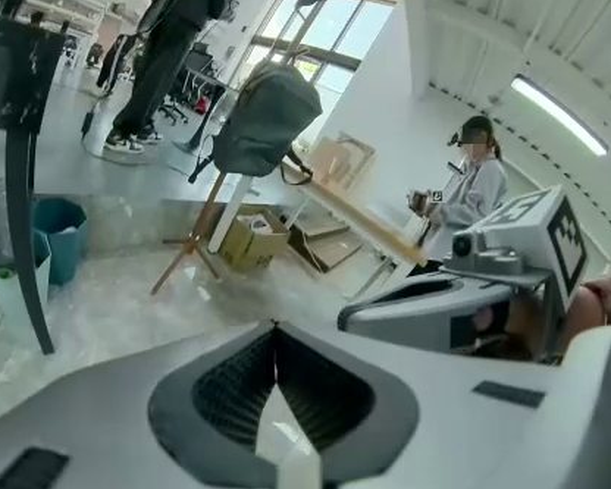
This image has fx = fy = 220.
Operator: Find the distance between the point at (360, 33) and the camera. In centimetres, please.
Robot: Estimated at 337.0cm.
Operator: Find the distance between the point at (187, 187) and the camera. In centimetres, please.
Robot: Estimated at 122.7cm.
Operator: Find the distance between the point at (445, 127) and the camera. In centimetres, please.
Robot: Estimated at 306.1cm.
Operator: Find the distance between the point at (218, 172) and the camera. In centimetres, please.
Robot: Estimated at 174.7cm.
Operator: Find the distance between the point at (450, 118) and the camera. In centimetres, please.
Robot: Estimated at 300.2cm.
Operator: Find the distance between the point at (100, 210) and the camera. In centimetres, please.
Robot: Estimated at 72.2cm.
